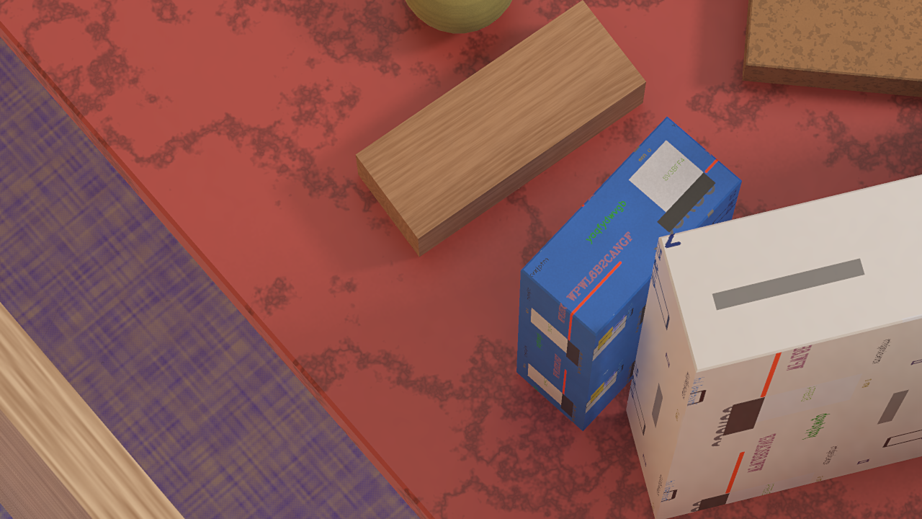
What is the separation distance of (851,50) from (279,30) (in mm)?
273

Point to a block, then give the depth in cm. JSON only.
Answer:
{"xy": [500, 127], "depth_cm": 146.3}

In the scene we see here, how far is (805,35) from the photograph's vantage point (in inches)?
58.34

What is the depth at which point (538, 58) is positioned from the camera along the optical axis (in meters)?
1.472

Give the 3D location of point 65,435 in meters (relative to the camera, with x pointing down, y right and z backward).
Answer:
(0.051, -0.114, -0.909)

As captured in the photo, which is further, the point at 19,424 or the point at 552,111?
the point at 552,111

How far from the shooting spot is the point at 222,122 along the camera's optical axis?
1.497 metres

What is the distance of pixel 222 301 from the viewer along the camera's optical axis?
7.256ft

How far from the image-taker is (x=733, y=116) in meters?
1.496

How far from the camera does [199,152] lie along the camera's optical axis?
1.493 metres

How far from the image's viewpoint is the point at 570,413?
1.444 metres

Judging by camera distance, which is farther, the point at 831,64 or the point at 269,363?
the point at 269,363

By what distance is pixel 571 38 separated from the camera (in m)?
1.475

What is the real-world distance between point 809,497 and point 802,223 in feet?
0.957

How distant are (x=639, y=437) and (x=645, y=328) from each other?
0.135m

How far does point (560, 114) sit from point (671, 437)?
22.2cm

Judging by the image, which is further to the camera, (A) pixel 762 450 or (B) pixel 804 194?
(B) pixel 804 194

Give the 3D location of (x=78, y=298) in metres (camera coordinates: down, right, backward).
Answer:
(0.027, -0.269, -2.213)
